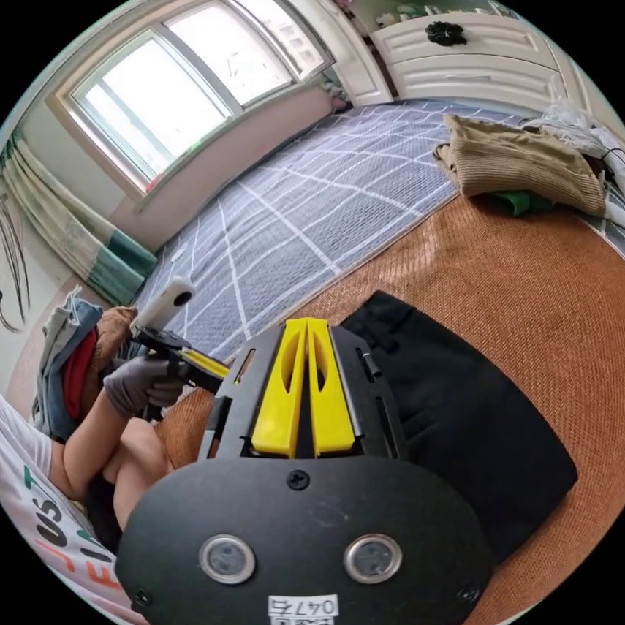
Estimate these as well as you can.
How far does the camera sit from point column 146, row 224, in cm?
Somewhere near 118.1 cm.
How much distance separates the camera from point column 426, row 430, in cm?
The camera is 12.9 cm from point column 426, row 430.
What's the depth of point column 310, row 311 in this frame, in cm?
Around 31.2 cm.
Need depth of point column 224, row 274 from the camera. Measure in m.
About 0.525 m.
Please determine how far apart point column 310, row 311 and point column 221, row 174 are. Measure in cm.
Roughly 152.7 cm.
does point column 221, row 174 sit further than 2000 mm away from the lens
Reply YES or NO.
NO
